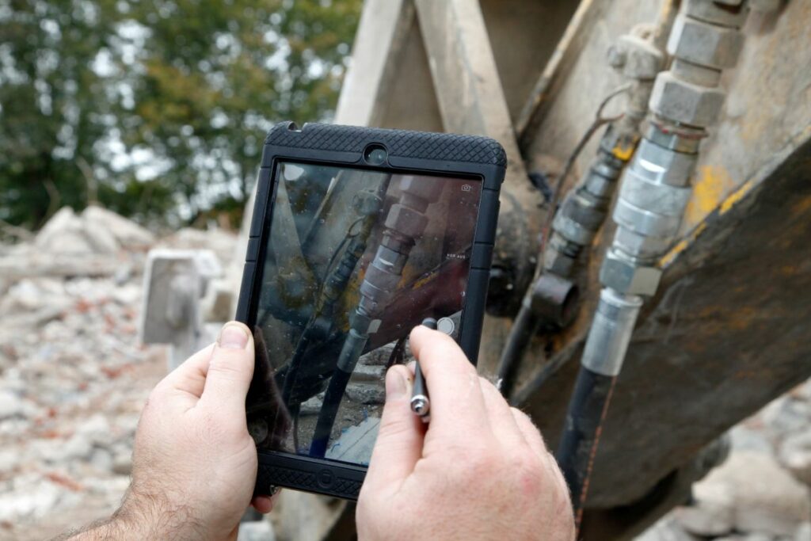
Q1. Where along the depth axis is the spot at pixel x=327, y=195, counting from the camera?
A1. 85.2 cm

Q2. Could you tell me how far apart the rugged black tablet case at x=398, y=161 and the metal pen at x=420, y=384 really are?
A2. 15.8 cm

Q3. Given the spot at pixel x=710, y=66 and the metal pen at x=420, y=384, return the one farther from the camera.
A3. The spot at pixel x=710, y=66

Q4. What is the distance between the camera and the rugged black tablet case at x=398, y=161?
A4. 83.1 cm

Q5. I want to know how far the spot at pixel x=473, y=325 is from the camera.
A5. 80.0 cm

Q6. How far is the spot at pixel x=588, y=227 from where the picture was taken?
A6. 101.8 cm

